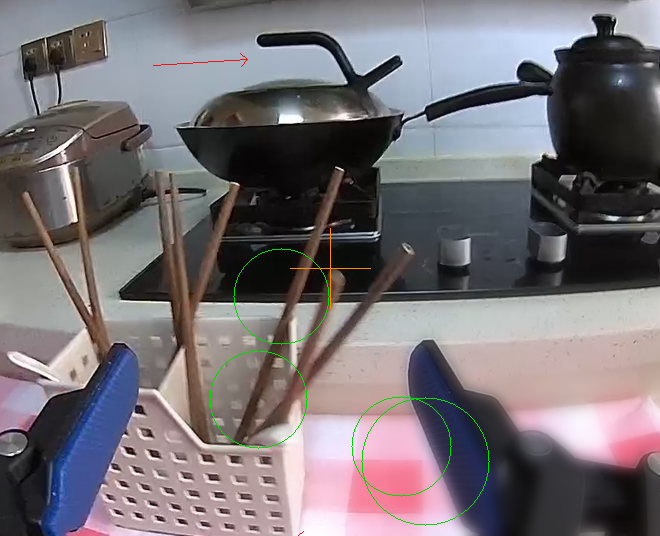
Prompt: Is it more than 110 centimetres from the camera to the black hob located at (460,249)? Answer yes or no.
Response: no

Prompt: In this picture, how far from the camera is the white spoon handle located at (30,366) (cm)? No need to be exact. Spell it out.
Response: twenty-three centimetres

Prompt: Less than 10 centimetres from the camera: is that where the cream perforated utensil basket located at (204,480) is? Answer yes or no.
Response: no

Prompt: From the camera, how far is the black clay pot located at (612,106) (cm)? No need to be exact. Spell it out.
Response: forty-nine centimetres

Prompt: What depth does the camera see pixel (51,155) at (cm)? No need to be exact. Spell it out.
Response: fifty-eight centimetres

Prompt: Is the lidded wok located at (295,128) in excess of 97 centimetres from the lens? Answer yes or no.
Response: no

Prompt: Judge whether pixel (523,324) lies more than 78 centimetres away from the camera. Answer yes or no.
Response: no

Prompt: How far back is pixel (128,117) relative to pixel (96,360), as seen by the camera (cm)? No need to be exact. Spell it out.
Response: forty-seven centimetres

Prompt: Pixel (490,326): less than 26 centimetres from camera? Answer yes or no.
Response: no

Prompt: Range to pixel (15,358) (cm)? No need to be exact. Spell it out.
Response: twenty-two centimetres

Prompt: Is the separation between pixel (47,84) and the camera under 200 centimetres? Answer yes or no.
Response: yes

